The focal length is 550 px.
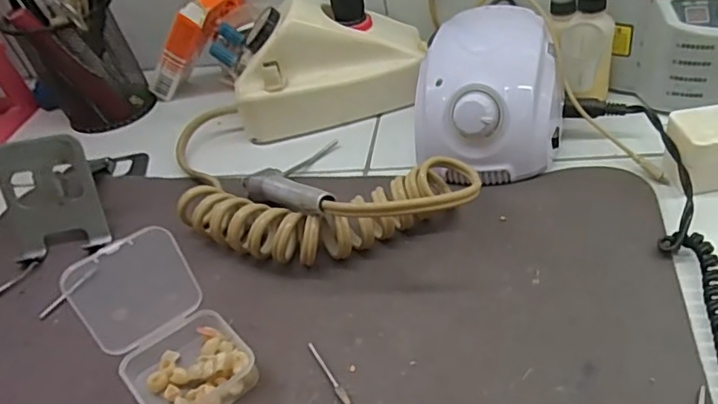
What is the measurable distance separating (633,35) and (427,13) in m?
0.20

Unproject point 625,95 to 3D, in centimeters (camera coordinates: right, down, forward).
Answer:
(22.6, -9.0, 44.5)

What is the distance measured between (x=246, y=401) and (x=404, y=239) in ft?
0.46

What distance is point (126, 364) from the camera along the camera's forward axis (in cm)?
30.5

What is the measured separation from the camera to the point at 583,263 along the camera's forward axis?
31.9 centimetres

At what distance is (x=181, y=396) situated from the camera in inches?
11.76

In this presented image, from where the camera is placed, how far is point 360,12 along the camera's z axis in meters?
0.49

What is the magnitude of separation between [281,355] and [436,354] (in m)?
0.09

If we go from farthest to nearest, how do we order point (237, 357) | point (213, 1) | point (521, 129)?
point (213, 1), point (521, 129), point (237, 357)

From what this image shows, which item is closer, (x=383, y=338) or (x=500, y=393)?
(x=500, y=393)

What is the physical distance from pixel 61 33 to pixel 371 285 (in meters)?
0.35

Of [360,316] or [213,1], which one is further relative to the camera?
[213,1]

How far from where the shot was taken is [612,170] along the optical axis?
372mm

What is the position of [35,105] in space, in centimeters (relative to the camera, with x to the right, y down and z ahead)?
(-30.7, -9.0, 60.6)

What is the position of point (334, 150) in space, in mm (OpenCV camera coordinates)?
(-16, -40, 466)

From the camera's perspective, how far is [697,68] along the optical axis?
386 mm

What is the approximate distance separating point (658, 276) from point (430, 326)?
0.455 feet

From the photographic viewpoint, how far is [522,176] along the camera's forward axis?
0.38 meters

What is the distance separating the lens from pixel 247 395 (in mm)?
300

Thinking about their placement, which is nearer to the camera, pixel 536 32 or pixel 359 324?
pixel 359 324

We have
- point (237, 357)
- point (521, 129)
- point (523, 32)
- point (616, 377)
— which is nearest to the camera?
point (616, 377)

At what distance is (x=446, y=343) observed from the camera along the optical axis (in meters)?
0.30

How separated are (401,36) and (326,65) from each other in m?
0.07
